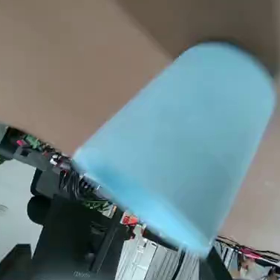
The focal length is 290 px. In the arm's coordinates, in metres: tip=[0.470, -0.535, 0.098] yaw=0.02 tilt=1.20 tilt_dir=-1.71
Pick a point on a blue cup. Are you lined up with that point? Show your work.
Blue cup: pixel (180, 145)
Spot straight below the gripper: (189, 82)
Offset right in the image ≈ 0.009 m, ignoring height (the point only appears left of the landing spot because of the viewpoint)
Offset up in the image ≈ 0.056 m, ignoring height (the point only appears below the landing spot because of the viewpoint)
Image right, in the arm's axes = (cos(yaw), sin(yaw)) = (cos(0.02), sin(0.02)) = (1.000, 0.020)
Image up, in the arm's axes = (-sin(yaw), cos(yaw)) = (-0.020, 1.000)
Move = offset right × image right + offset up × image up = 0.009 × (1.000, 0.020) + 0.056 × (-0.020, 1.000) = (0.008, 0.056) m
New position = tip + move = (0.470, -0.535) + (0.008, 0.056) = (0.478, -0.479) m
Distance to move = √(0.008² + 0.056²) = 0.057 m
Lined up (within 0.02 m)? 0.057 ≥ 0.02, so no
